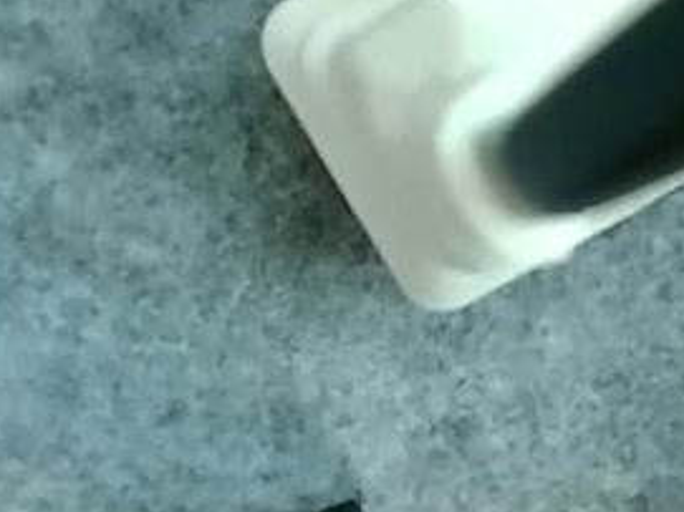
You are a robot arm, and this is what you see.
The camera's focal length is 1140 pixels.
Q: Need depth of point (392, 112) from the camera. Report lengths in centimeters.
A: Point (392, 112) sits 8.8 cm from the camera.
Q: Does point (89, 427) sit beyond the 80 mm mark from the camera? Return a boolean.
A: True
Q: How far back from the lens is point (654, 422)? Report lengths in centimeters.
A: Point (654, 422) has a depth from the camera of 12.2 cm.
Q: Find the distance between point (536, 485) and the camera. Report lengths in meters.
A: In camera coordinates, point (536, 485) has a depth of 0.121 m.
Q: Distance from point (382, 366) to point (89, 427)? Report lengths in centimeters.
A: Going straight from point (89, 427) to point (382, 366) covers 3.0 cm.
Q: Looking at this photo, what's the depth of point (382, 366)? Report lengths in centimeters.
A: Measured from the camera, point (382, 366) is 11.7 cm away.
